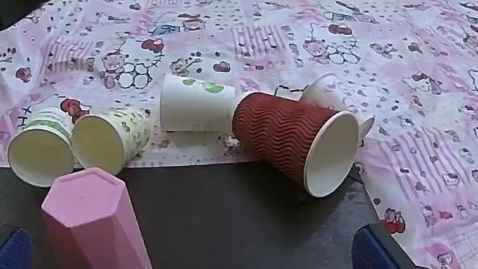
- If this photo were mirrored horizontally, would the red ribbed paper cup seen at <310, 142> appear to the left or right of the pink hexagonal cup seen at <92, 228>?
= left
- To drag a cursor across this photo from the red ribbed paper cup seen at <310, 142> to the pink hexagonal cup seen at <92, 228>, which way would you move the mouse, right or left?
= left
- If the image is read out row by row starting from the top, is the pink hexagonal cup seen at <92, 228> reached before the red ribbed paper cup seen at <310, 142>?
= no
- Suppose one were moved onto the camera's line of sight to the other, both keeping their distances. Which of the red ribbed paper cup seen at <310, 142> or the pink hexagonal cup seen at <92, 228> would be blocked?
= the red ribbed paper cup
